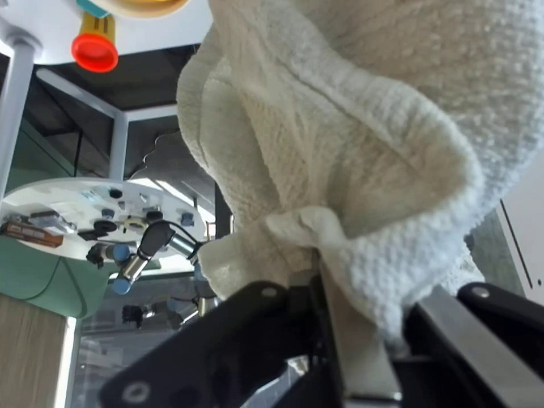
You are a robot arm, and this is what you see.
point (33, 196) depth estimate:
1.78 meters
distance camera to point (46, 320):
3.24 meters
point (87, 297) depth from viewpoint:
3.49 meters
